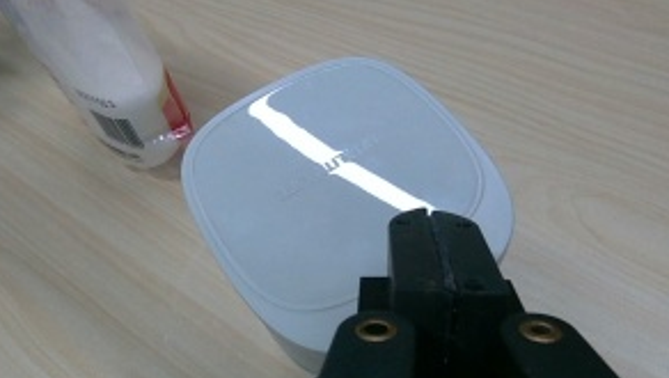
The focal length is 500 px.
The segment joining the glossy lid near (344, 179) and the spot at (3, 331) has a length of 0.22 meters.
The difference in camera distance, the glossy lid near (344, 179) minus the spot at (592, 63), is -0.17 meters.
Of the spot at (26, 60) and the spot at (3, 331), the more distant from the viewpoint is the spot at (26, 60).
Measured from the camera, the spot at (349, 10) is 0.37 meters away.
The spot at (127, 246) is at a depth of 0.28 meters.
